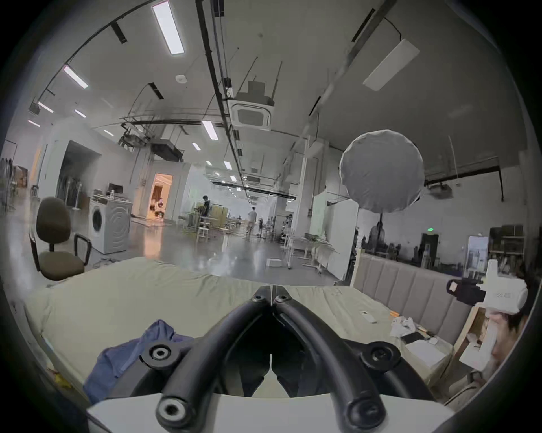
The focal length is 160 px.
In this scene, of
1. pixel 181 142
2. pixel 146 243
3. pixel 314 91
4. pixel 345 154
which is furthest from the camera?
pixel 181 142

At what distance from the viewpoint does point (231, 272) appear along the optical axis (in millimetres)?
2712

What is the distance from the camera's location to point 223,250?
170.89 inches

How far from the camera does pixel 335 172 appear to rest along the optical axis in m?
6.742

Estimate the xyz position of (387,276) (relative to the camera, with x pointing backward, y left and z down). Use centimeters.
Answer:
(-96.3, -88.0, 45.6)

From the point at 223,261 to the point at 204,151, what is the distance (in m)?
6.327

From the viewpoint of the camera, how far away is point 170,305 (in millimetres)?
596

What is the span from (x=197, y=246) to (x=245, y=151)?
20.186 feet

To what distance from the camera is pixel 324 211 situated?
168.35 inches

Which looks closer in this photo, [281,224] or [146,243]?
[146,243]

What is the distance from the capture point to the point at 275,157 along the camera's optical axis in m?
8.426

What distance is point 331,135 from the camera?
5888 millimetres

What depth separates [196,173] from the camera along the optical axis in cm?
709.7

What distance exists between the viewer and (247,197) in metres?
7.808

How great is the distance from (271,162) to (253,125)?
197.92 inches

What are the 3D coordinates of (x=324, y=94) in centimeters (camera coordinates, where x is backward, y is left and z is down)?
(-303.6, -128.5, -297.8)

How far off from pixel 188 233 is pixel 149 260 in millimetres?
4808

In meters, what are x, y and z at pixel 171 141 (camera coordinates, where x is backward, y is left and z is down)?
(-5.834, 4.480, -3.391)

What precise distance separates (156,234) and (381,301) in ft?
17.128

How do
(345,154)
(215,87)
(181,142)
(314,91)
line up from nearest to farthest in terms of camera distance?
(345,154)
(215,87)
(314,91)
(181,142)

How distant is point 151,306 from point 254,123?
157.63 inches

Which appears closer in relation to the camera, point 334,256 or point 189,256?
point 189,256
